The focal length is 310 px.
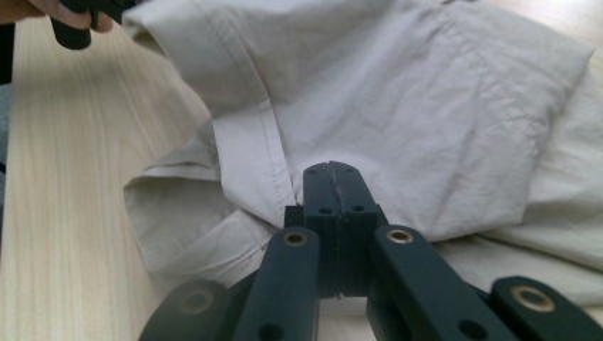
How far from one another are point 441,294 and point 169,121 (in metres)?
0.201

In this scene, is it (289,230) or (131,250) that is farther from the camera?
(131,250)

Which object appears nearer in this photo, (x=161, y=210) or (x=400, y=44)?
(x=161, y=210)

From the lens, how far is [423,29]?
20.2 centimetres

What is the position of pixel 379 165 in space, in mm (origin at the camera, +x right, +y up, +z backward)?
(42, 2, -166)

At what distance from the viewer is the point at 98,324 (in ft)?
0.431

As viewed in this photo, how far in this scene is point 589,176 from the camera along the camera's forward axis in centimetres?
14.4

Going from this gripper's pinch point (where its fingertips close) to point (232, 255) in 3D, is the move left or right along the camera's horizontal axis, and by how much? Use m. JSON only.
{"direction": "left", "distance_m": 0.037}

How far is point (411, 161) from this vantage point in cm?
16.4

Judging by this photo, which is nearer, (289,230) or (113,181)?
(289,230)

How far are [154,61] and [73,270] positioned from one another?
0.183m

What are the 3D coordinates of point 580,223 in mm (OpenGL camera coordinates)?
(124, -24, -136)

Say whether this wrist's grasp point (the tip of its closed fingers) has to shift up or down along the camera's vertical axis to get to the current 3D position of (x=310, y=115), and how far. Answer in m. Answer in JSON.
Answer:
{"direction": "up", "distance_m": 0.039}

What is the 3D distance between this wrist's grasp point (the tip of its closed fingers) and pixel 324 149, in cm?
6.5

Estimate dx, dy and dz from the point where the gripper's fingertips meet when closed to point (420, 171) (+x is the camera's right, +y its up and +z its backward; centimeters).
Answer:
(5.3, 0.6, -4.7)

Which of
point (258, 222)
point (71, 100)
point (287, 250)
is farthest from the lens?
point (71, 100)

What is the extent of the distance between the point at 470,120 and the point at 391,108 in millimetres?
42

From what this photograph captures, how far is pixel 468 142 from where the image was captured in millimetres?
163

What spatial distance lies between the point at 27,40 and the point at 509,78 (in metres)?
0.429

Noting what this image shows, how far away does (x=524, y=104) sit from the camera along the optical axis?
0.171 m

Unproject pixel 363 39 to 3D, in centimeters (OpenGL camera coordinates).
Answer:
(3.9, 8.3, -19.5)

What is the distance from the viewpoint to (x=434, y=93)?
184 millimetres

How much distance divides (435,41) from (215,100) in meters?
0.145

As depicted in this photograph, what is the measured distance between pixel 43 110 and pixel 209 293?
26.3 centimetres

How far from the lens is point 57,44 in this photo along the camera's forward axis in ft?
0.987

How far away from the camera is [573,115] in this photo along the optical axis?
176 millimetres

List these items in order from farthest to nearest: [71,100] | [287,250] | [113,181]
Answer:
[71,100], [113,181], [287,250]
